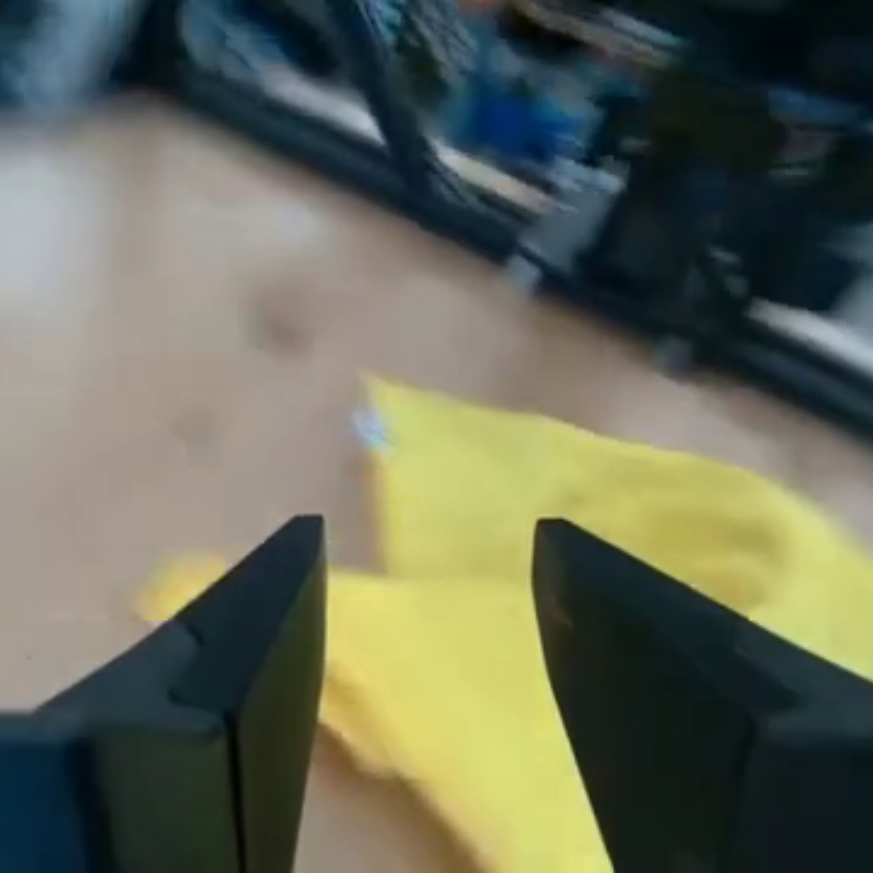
- the yellow towel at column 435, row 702 distance along gripper axis (metres): 0.09
- fingers-to-yellow towel vertical offset, gripper frame (metres): 0.10 down
